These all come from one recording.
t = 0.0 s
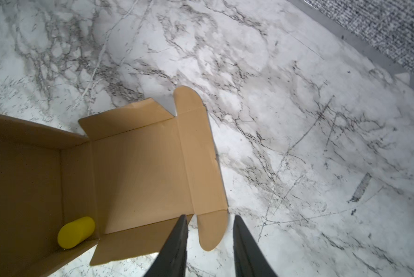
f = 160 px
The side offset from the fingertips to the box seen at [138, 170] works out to four inches left.
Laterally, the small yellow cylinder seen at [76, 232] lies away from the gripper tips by seven inches left.
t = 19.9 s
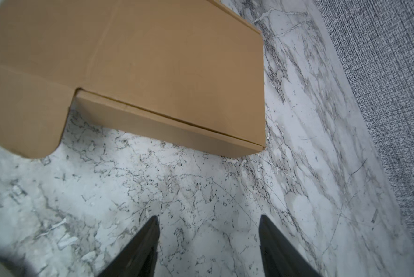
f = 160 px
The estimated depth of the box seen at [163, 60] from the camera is five inches.
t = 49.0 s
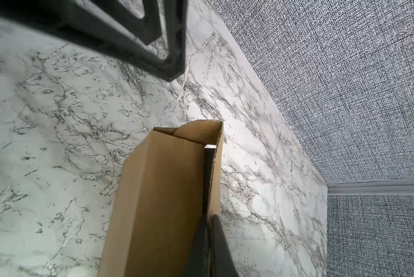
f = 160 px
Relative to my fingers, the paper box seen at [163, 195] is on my left.
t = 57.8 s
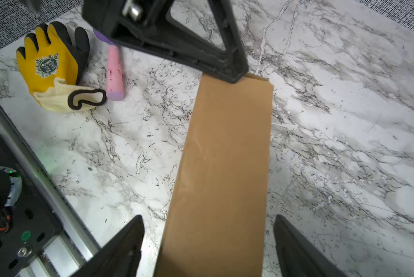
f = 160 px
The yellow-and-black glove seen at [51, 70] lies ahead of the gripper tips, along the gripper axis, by nine inches.
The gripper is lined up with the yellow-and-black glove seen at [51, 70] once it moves ten inches left and two inches up.
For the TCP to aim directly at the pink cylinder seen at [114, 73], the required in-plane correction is six inches left and two inches up.
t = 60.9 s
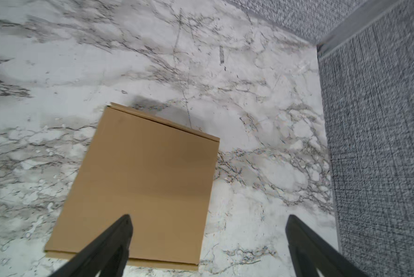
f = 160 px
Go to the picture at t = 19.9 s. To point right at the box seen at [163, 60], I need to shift one inch left and three inches up.
